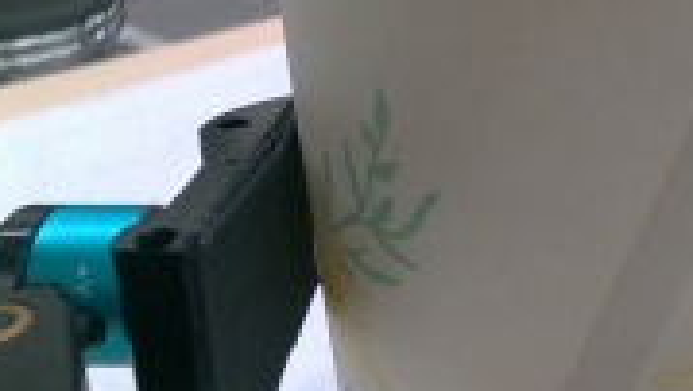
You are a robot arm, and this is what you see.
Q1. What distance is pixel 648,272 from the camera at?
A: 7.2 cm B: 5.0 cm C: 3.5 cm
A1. A

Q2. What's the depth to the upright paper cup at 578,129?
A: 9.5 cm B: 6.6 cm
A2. B

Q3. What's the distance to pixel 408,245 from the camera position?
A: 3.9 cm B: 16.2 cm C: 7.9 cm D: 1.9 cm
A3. C

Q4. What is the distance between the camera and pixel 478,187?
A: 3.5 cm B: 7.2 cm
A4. B

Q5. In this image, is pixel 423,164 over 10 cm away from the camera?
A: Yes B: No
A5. B

